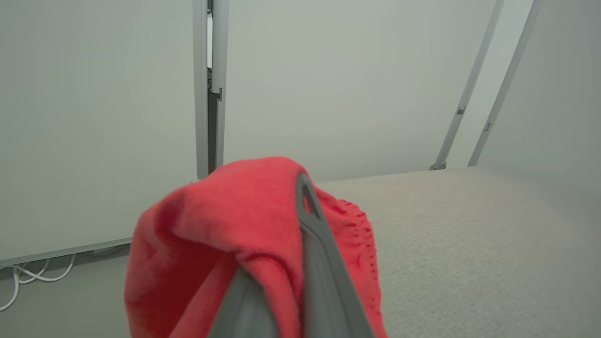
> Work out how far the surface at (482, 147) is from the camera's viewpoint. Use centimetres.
About 107.5 cm from the camera.
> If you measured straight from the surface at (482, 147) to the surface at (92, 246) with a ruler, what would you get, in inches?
Somewhere around 57.4 in.
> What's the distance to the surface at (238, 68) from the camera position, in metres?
About 0.628 m.
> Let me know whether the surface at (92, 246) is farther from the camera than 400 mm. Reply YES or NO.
YES.
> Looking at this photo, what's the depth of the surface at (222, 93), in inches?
25.1 in or so.
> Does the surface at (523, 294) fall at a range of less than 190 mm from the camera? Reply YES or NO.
NO.
